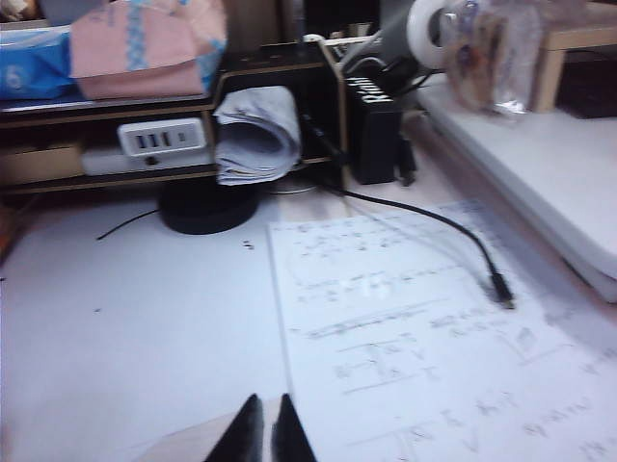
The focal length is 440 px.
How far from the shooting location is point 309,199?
0.461 metres

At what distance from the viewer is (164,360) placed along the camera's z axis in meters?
0.290

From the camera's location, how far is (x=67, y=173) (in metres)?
0.436

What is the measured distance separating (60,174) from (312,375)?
0.332 m

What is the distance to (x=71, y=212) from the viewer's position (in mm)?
469

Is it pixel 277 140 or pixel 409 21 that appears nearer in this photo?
pixel 277 140

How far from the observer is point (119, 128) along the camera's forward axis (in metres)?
0.407

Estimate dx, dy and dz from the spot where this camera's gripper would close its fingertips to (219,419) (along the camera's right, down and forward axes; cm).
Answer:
(-4.5, 7.1, 15.5)

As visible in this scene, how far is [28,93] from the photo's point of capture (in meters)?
0.394

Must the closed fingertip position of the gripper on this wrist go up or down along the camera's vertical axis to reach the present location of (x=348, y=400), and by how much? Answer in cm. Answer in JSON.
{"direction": "down", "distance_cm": 6.2}

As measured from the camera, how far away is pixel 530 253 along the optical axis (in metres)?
0.362

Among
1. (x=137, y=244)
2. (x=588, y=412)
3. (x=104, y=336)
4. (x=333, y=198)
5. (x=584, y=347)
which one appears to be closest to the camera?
(x=588, y=412)

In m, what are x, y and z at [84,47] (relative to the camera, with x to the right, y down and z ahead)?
(-0.194, -0.154, 0.371)

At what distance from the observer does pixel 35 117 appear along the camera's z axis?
39.3 centimetres

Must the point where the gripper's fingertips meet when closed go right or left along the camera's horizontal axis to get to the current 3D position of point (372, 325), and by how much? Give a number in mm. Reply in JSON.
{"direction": "right", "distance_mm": 49}

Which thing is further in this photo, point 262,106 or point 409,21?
point 409,21

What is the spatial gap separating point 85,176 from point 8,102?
90 mm

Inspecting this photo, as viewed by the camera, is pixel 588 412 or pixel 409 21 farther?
pixel 409 21

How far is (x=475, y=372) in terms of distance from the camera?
267 millimetres

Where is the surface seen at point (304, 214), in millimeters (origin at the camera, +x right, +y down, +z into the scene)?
(-10, -15, 436)

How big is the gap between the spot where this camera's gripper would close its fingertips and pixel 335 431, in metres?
0.163

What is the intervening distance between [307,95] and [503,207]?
255 mm

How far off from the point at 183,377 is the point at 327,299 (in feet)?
0.370

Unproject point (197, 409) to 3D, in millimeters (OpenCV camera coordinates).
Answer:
(-68, 105, 257)

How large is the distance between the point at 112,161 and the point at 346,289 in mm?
270

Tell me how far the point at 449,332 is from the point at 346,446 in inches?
4.20

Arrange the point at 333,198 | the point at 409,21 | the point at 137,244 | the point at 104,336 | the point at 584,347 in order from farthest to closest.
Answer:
the point at 409,21, the point at 333,198, the point at 137,244, the point at 104,336, the point at 584,347
